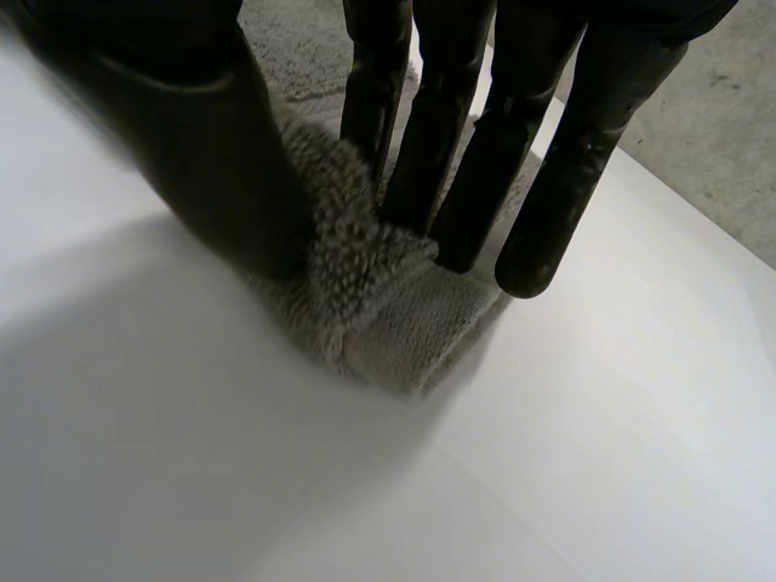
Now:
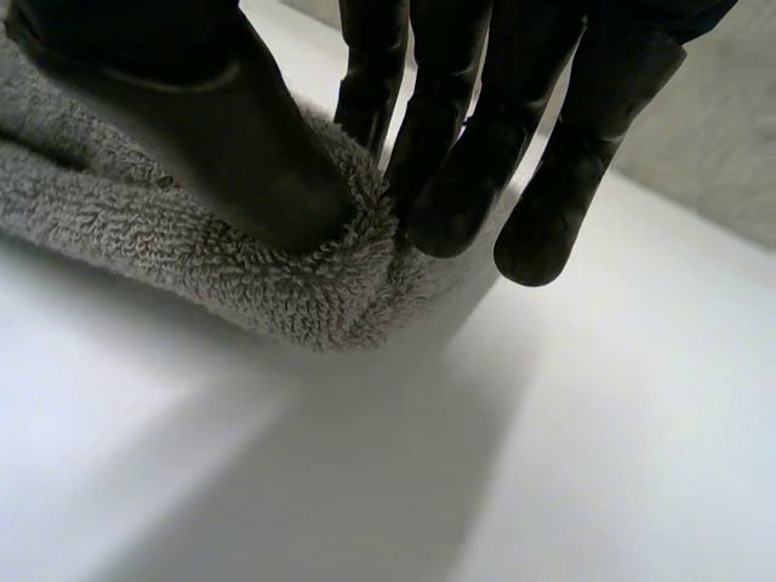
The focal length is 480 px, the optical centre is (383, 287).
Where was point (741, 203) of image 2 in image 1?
[677, 151]
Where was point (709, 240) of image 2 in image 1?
[640, 184]
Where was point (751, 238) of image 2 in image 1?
[679, 189]
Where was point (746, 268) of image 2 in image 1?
[668, 216]
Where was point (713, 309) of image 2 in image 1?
[627, 247]
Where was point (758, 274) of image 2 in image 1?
[678, 224]
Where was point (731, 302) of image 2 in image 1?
[647, 244]
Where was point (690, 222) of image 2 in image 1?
[625, 163]
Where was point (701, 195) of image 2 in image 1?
[641, 138]
